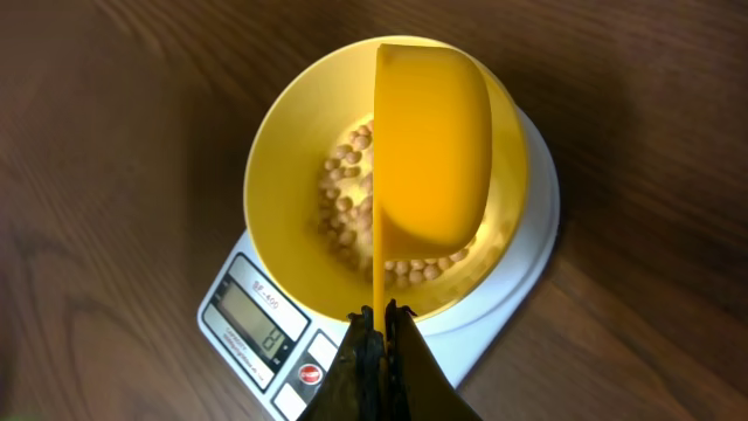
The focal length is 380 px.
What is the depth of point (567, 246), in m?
0.196
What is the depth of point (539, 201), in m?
0.171
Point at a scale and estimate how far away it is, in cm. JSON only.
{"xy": [276, 340], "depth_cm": 22.1}
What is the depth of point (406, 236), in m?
0.096
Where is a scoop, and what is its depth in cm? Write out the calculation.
Location: (433, 105)
Endpoints: (374, 188), (487, 188)
Apparent span = 487 − 374 = 113 px
Real span ≈ 2.9 cm
Distance = focal length × real span / apparent span = 380 × 2.9 / 113 = 9.8 cm
